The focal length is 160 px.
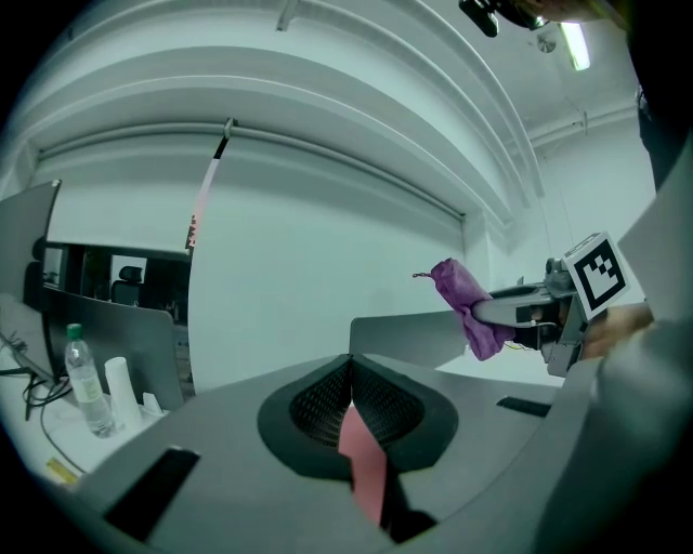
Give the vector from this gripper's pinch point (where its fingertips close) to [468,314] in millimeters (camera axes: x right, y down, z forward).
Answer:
(149, -4, 74)

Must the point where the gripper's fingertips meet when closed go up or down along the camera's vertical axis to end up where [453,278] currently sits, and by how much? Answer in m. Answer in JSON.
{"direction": "up", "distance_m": 0.051}

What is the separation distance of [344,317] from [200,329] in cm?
55.6

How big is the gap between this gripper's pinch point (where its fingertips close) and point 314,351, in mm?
587

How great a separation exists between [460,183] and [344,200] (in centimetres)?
87.6

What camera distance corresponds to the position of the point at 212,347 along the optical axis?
1.483ft

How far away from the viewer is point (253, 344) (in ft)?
1.708

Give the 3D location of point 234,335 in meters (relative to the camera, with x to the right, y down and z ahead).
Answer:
(-0.403, 0.211, 0.492)

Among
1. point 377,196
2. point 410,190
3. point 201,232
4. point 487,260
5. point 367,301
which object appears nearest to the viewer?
point 201,232

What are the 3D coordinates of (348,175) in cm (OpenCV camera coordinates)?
(-0.2, -50.4, 74.2)

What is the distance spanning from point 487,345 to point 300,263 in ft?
1.972

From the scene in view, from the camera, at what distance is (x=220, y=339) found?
1.537ft

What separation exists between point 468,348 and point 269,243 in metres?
1.052

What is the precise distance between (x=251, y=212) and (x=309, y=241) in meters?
0.250

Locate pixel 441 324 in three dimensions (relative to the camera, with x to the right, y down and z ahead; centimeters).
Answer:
(36.6, 18.9, 58.4)

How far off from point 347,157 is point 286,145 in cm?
29.6

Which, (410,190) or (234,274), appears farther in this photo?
(410,190)

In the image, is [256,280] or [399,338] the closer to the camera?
[399,338]

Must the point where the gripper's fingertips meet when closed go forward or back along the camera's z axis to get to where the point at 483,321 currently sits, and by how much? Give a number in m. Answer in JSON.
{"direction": "forward", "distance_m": 0.061}

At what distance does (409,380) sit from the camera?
7.2 centimetres

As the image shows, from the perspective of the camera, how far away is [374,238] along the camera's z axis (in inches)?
30.96

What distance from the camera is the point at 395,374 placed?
3.10 inches

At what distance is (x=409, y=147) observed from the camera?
0.685 meters

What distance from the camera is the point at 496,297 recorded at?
190 mm

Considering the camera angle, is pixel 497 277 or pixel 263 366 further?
pixel 497 277

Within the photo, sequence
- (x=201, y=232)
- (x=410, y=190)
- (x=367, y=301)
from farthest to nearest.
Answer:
(x=410, y=190)
(x=367, y=301)
(x=201, y=232)

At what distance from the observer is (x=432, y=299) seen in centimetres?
97.3
